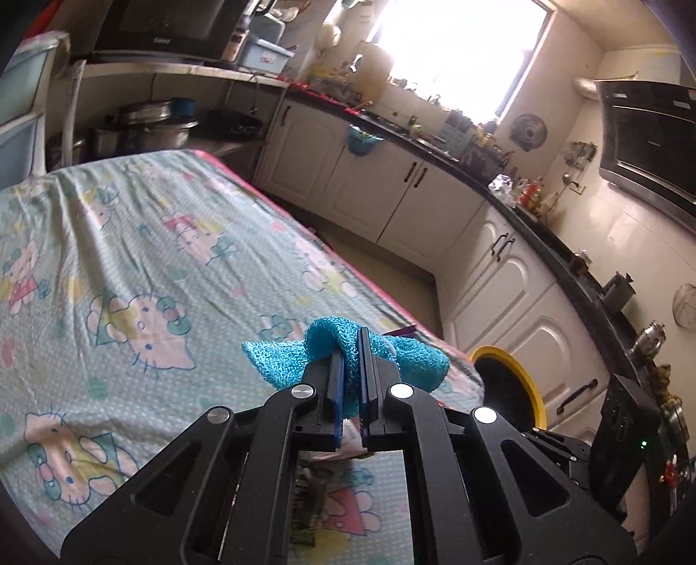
Operator: What's the length of the vector from the Hello Kitty cloth at pixel [131, 260] to the spot at [302, 196] (cm)?
Robot: From the Hello Kitty cloth at pixel [131, 260] to the spot at [302, 196] it is 135.6 cm.
Operator: From where this photo was taken, how far away is the Hello Kitty cloth at pixel [131, 260] (cm)?
Robot: Judging by eye, the Hello Kitty cloth at pixel [131, 260] is 24.2 cm from the camera.
Operator: Between the spot at [378, 435] and the spot at [266, 243], which is nearer the lens?
Robot: Between the spot at [378, 435] and the spot at [266, 243], the nearer to the camera turns out to be the spot at [378, 435].
